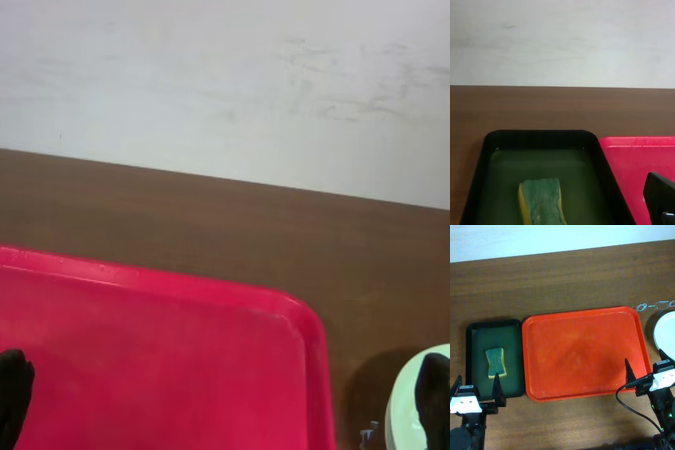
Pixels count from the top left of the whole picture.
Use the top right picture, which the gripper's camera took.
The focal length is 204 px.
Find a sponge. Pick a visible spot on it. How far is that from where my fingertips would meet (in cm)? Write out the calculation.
Where the fingertips would meet: at (544, 184), depth ≈ 9.5 cm
Sponge: at (542, 200), depth ≈ 25.1 cm
Ahead = object depth - fingertip depth = 25.1 - 9.5 = 15.6 cm
Right of the fingertips ≈ -0.4 cm
Down from the fingertips ≈ 7.4 cm
Distance = √(ahead² + right² + down²) = √(15.6² + (-0.4)² + 7.4²) = 17.3 cm
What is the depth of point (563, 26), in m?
0.55
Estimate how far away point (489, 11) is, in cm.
52.3
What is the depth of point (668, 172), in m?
0.34
